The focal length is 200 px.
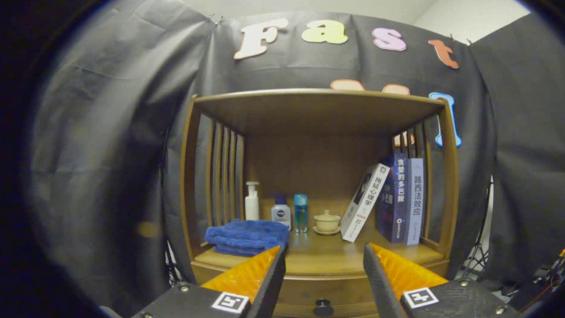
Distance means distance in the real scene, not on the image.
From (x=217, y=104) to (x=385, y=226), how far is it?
1.844 ft

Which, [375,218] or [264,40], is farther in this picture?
[264,40]

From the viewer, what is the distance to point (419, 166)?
397 millimetres

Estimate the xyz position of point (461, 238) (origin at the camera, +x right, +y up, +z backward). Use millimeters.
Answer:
(886, -459, -604)

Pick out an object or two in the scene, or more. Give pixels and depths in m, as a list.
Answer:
- blue towel (247, 235): 0.390 m
- shut drawer (322, 296): 0.274 m

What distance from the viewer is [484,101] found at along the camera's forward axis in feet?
2.042

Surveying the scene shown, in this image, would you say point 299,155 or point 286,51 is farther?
point 286,51

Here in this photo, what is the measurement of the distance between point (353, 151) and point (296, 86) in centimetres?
40.1

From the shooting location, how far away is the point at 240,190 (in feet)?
2.150

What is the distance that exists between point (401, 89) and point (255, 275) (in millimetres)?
939

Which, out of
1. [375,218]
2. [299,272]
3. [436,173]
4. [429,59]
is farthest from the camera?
[429,59]

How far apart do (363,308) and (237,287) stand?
1.150 ft

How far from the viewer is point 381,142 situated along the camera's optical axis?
0.652 metres

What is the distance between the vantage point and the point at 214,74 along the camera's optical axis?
2.789ft

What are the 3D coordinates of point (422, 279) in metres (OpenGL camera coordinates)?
(0.067, -0.071, -0.062)

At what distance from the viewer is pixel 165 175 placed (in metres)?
0.738

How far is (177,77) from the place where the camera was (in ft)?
2.484

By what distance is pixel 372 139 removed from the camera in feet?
2.161
